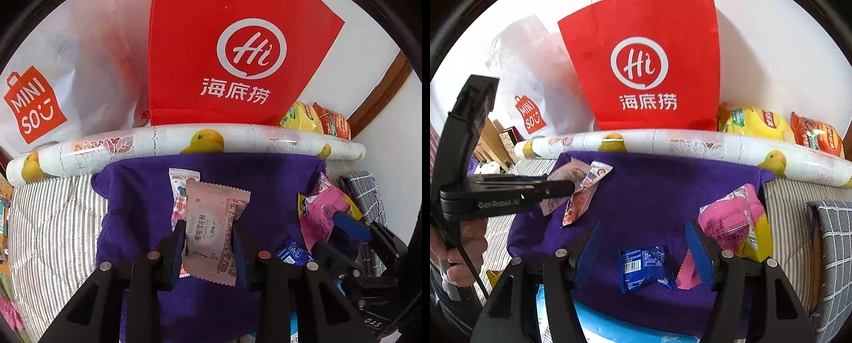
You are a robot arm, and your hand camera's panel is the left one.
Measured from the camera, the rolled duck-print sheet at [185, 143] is 17.6 cm away.
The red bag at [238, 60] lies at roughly 14.4 cm from the camera.
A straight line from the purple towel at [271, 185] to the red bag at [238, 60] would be 17.8 cm long.
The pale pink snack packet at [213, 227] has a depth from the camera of 10.6 cm.
